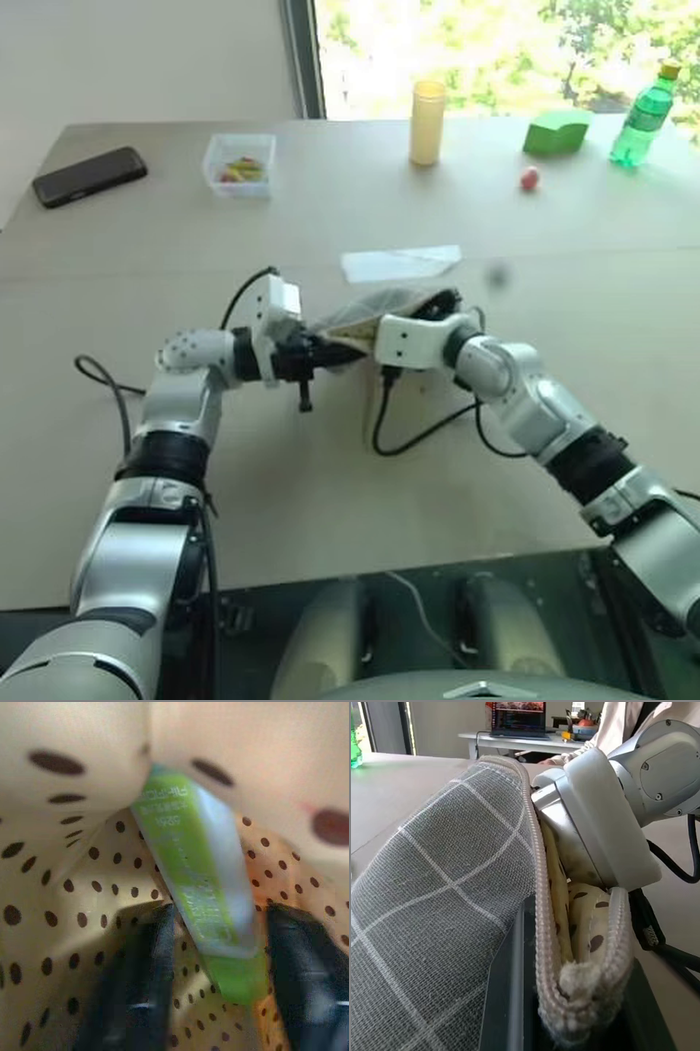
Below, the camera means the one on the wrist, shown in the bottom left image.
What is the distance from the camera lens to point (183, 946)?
115 mm

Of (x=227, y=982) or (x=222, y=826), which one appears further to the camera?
(x=227, y=982)

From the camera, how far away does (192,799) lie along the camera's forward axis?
0.074 metres

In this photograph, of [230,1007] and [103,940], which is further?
[230,1007]

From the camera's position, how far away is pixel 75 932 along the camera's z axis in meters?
0.090

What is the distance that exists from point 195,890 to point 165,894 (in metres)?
0.017

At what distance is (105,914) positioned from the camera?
0.328 feet

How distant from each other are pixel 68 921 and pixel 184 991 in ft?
0.213

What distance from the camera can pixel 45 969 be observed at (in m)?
0.078

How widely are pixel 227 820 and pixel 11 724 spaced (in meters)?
0.053

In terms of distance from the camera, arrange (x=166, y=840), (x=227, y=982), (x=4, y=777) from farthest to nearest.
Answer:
(x=227, y=982) → (x=166, y=840) → (x=4, y=777)

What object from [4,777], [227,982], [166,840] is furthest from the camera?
[227,982]

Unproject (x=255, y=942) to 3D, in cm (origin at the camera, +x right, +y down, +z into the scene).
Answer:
(3.0, 2.4, 10.5)

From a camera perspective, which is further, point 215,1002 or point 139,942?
point 215,1002

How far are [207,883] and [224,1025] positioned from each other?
0.077 metres

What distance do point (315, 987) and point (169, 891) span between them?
0.059 metres

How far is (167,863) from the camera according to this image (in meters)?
0.091

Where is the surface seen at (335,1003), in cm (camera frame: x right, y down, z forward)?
(3.4, 2.7, 5.8)

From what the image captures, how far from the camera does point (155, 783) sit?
82 millimetres

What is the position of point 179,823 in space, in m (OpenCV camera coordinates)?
(0.002, -0.015, 0.080)

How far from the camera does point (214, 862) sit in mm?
85

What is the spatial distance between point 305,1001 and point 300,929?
2.0cm

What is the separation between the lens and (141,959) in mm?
73
